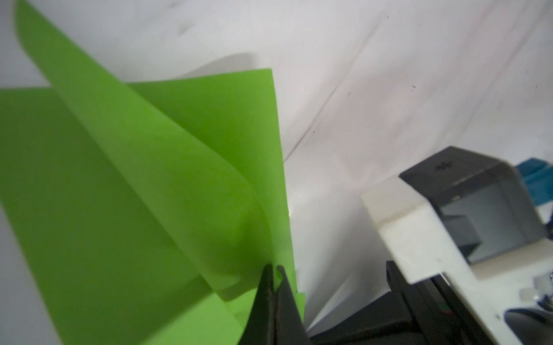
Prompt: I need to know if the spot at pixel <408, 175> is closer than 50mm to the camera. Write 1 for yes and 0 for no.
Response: 0

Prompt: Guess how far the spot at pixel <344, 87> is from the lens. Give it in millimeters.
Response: approx. 106mm

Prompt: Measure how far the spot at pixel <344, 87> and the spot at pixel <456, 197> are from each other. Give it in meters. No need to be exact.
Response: approx. 0.07m

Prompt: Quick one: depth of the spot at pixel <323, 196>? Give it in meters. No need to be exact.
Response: approx. 0.11m

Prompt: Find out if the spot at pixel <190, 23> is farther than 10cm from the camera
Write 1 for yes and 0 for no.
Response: 0

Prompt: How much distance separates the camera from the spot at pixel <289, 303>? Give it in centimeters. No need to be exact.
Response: approx. 7cm

